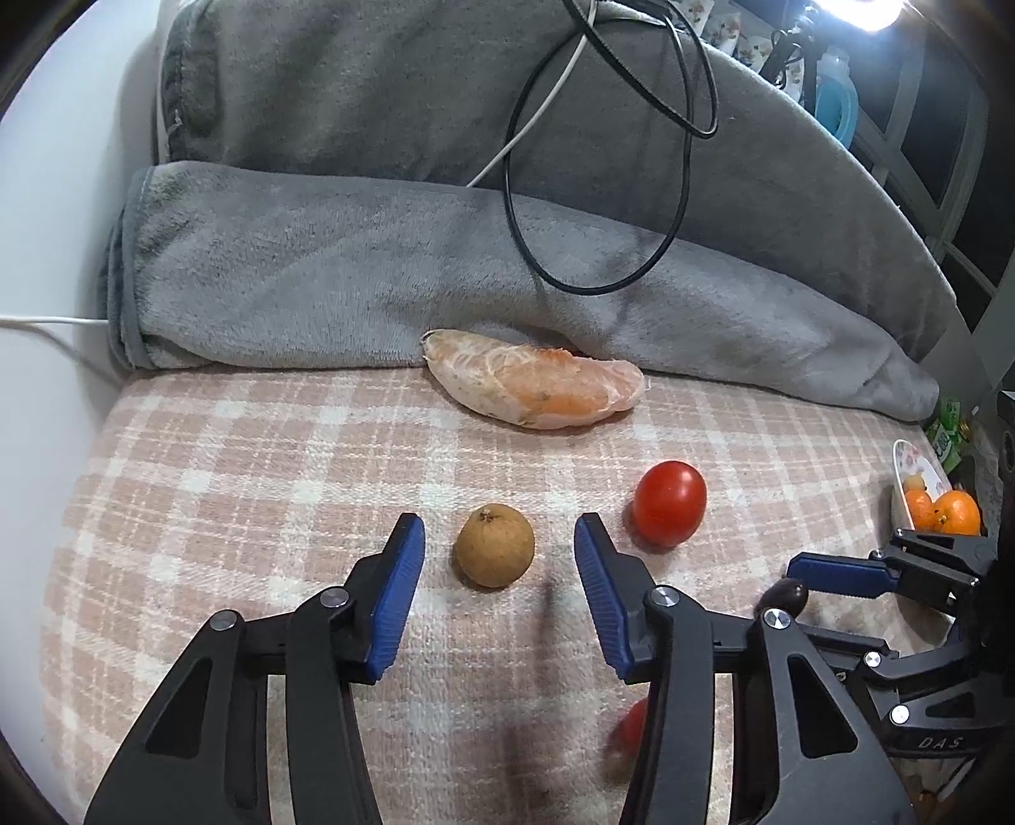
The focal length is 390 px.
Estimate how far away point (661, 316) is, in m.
0.194
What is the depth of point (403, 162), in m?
0.167
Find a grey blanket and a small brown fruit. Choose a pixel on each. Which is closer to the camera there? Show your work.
Grey blanket: at (241, 268), depth ≈ 13.9 cm
Small brown fruit: at (495, 548), depth ≈ 11.2 cm
Depths: 11.2 < 13.9
Answer: small brown fruit
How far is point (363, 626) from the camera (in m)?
0.070
